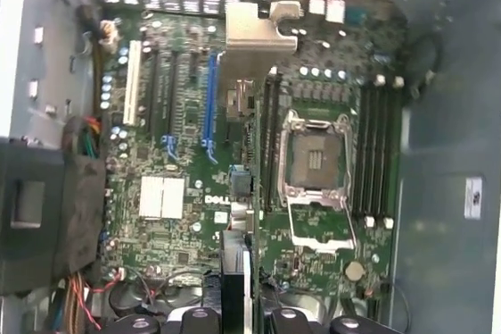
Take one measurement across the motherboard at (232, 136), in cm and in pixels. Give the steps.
Real size: about 30.6 cm
Edge pixels: (110, 127), (398, 150)
Size in pixels = sqrt((398 - 110)^2 + (150 - 127)^2) = 289 px
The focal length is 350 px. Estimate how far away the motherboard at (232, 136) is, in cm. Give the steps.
Depth = focal length * real size / size in pixels = 350 * 30.6 / 289 = 37.1 cm
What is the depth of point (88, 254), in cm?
32.1
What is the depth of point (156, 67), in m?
0.37
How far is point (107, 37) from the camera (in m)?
0.35
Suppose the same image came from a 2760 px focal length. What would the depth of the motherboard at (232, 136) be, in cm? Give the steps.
Depth = focal length * real size / size in pixels = 2760 * 30.6 / 289 = 292.2 cm
